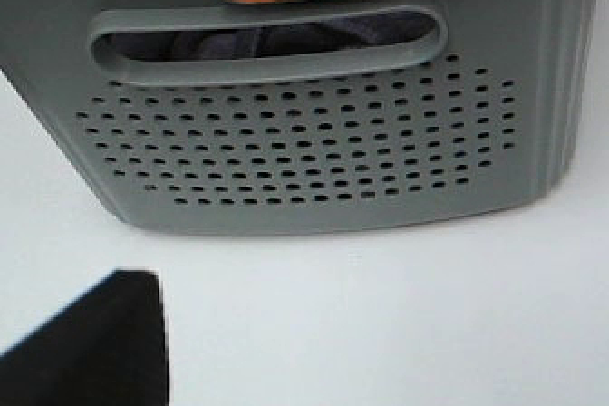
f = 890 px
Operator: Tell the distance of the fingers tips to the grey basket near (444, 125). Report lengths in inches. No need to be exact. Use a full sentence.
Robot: Measured at the fingertips, my distance to the grey basket near (444, 125) is 9 inches.
